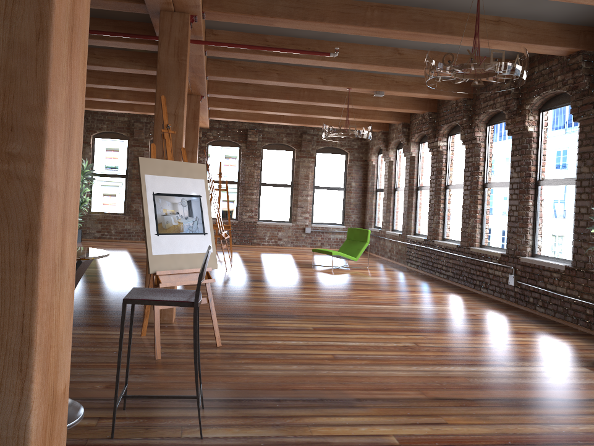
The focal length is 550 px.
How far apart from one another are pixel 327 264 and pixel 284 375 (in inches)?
296

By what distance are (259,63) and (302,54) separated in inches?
84.7

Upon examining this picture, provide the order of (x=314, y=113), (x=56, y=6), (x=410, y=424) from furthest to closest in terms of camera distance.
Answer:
(x=314, y=113) > (x=410, y=424) > (x=56, y=6)

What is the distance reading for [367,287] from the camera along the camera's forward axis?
28.0 feet

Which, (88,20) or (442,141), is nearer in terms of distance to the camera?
(88,20)

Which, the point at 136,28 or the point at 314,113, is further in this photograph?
the point at 314,113

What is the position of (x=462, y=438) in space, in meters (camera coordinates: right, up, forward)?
(0.92, -1.20, 3.11)

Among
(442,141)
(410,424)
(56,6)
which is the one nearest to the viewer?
(56,6)

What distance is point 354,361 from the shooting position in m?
4.49

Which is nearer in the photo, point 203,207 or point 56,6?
point 56,6

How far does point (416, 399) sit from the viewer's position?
12.1 ft

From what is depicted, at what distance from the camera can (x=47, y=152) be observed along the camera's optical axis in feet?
3.53

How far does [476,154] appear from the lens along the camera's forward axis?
8915mm

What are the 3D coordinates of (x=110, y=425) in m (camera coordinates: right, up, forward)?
(-1.01, -1.10, 3.03)

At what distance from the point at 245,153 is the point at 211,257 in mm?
10077

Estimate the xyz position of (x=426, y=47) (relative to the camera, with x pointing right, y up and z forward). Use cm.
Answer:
(171, 231, 711)

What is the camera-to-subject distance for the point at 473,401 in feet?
12.1

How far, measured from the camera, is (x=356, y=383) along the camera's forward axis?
3.94 metres

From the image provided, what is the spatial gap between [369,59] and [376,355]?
410 centimetres

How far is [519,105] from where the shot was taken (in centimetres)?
750

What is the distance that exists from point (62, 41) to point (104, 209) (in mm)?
13988

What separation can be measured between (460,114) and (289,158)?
674 centimetres

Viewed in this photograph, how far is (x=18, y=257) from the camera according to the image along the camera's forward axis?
1073mm
